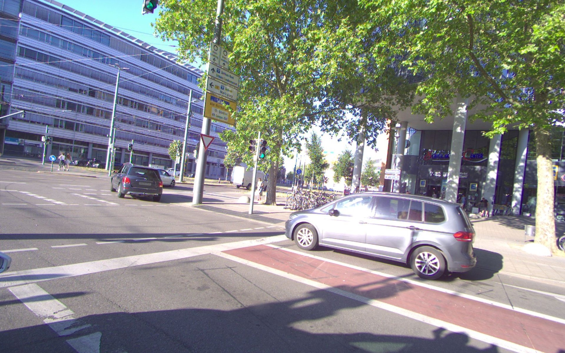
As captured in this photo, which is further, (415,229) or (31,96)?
(31,96)

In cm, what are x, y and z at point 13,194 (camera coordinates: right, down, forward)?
(-987, 35, 1060)

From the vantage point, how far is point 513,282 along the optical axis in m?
6.53

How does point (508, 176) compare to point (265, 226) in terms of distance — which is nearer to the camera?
point (265, 226)

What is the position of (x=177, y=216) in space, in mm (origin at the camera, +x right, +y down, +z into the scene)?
(-3809, 1091, 10369)

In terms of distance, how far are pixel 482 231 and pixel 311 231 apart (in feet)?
11.9

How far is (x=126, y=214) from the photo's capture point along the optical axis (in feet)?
30.3

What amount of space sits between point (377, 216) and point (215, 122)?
1215cm

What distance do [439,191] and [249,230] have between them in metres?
32.1

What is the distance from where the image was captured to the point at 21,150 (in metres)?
48.4

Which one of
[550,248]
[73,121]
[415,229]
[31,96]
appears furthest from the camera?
[73,121]

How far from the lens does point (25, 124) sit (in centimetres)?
4674

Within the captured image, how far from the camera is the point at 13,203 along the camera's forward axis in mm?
8630

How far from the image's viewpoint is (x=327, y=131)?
18108mm

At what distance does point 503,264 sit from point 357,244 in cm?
466

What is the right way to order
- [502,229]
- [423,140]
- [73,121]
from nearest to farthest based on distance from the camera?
1. [502,229]
2. [423,140]
3. [73,121]

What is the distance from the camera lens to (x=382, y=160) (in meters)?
39.1

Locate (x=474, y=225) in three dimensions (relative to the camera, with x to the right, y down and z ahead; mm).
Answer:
(3740, 771, 5697)

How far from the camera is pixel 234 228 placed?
9.32 meters

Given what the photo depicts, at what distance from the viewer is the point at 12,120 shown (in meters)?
45.8

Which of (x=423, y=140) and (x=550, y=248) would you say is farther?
(x=423, y=140)

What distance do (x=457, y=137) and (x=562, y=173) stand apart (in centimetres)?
1751

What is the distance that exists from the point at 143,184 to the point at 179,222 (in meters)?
5.31
